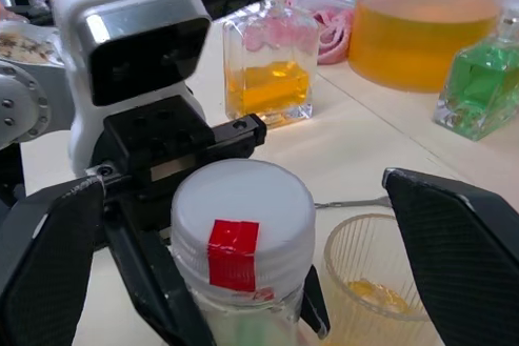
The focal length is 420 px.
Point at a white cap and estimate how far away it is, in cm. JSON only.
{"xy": [253, 191], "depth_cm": 10.8}
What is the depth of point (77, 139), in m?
0.18
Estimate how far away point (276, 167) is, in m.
0.12
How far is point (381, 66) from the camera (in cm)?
53.5
